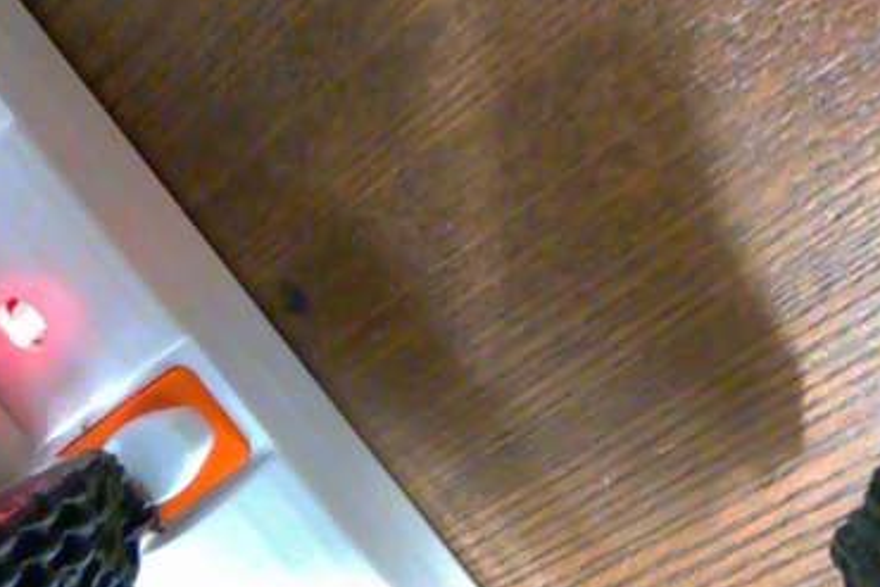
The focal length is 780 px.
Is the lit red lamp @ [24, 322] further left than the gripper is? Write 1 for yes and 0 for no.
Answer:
1
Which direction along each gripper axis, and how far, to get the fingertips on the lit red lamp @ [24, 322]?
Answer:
Left 0.057 m; up 0.020 m; forward 0.007 m
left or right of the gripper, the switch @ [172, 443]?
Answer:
Left
